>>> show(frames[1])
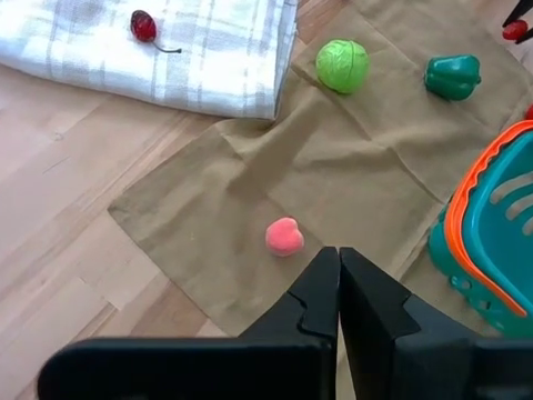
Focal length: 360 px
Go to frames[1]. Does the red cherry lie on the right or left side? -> left
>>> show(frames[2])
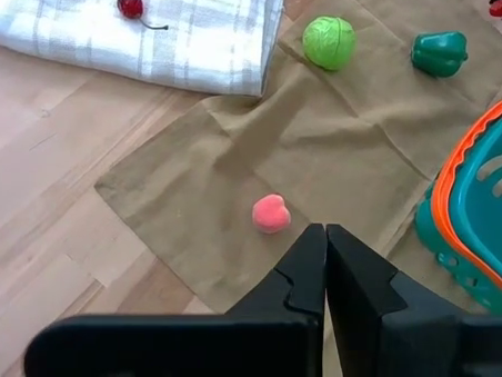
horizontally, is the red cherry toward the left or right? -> left
